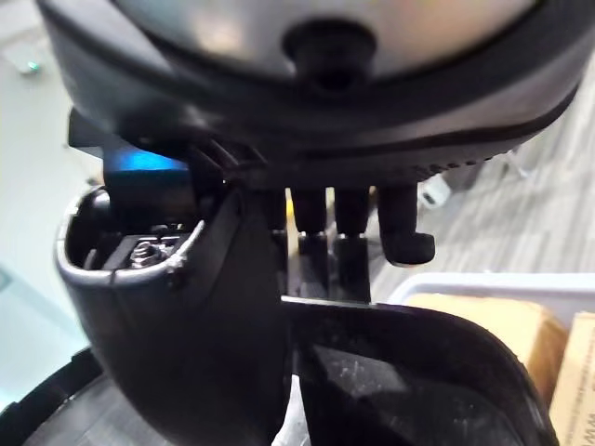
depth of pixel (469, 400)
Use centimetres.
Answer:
Depth: 8.0 cm.
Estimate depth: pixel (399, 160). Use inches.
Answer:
Close to 2.6 in.
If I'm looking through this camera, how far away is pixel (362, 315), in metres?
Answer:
Around 0.094 m.
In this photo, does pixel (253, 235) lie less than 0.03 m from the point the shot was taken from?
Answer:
Nope
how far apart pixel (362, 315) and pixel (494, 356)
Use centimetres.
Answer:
Somewhere around 3.8 cm.
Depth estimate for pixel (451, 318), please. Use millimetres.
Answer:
Roughly 85 mm from the viewpoint.
